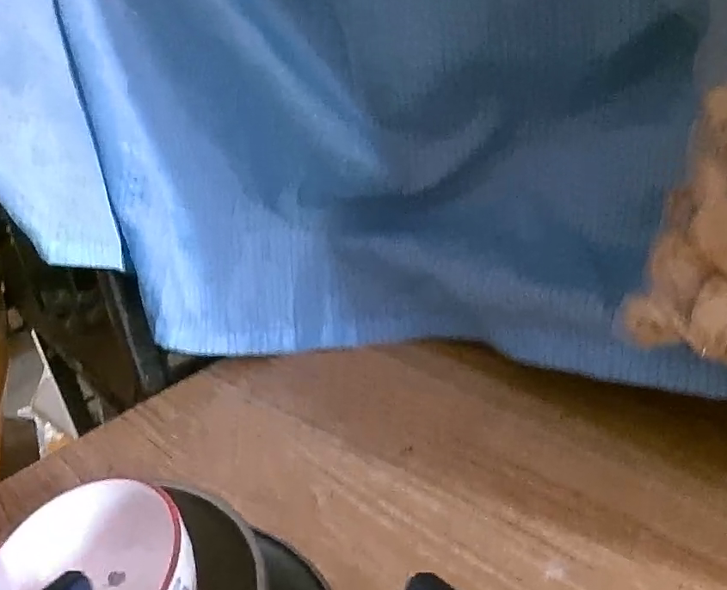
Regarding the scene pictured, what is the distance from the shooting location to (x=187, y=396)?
0.405 meters

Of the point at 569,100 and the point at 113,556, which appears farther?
the point at 569,100

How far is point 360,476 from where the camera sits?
317 millimetres

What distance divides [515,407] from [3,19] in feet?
1.244

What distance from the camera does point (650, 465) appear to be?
300mm

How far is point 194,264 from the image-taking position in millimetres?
401

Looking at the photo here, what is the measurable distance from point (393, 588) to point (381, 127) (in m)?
0.284

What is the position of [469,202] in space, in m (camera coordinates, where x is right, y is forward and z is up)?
(0.072, 0.425, 0.064)

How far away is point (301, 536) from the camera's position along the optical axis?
0.282 m

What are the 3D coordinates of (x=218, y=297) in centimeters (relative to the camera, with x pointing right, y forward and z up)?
(-9.7, 41.7, -0.1)

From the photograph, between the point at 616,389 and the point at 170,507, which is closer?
the point at 170,507

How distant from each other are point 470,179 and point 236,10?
0.184 meters

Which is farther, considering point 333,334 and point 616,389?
point 333,334

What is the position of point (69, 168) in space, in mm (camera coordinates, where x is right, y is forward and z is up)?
(-167, 340, 81)

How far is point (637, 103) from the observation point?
34.6 centimetres

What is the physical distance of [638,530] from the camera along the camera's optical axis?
26.1cm

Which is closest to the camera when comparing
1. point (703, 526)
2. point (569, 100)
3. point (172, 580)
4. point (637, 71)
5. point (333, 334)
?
point (172, 580)

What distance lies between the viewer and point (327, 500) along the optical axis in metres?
0.303

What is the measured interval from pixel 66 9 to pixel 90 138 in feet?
0.274

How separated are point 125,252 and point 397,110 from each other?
0.197 m

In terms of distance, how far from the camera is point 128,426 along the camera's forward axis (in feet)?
1.246

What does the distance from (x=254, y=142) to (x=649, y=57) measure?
0.251 meters

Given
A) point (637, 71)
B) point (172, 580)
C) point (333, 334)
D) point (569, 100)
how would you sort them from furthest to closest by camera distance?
point (333, 334) → point (569, 100) → point (637, 71) → point (172, 580)
